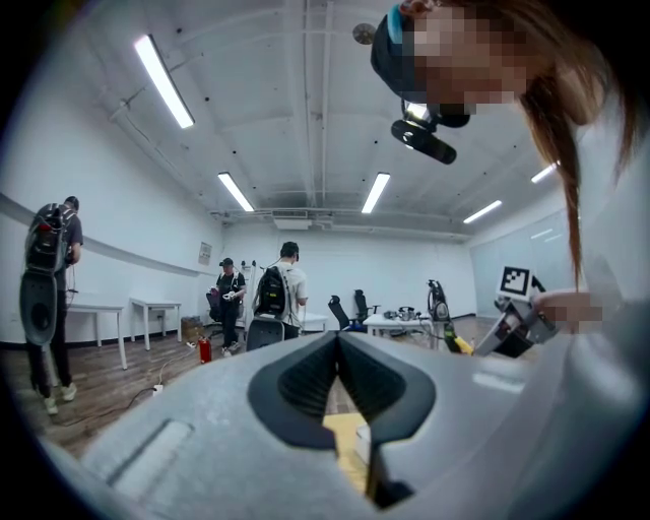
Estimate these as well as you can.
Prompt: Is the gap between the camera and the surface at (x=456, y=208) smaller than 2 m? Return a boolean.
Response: False

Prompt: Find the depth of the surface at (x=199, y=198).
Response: About 2.50 m.

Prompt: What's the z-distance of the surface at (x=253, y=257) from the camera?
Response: Roughly 3.72 m from the viewpoint.

